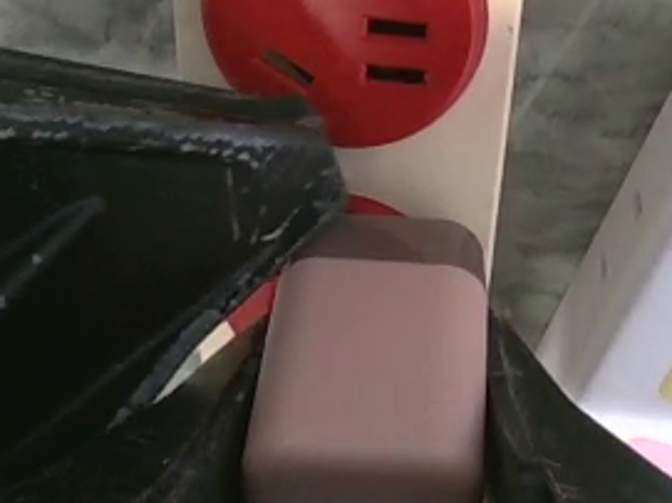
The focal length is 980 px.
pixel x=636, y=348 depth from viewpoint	143 mm
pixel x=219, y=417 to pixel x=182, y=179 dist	26 mm
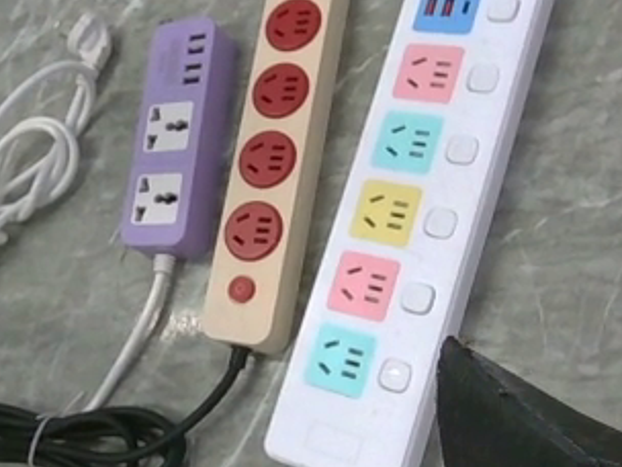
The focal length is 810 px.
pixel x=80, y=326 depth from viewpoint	535 mm
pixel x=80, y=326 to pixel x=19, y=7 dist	290 mm
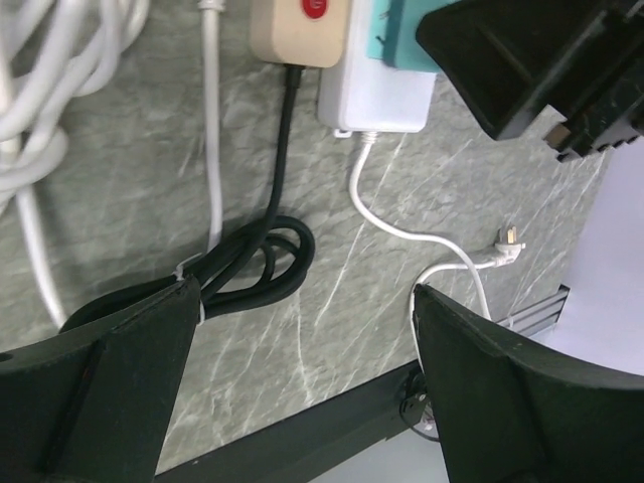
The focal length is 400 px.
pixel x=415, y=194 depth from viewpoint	354 mm
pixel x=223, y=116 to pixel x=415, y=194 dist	190 mm
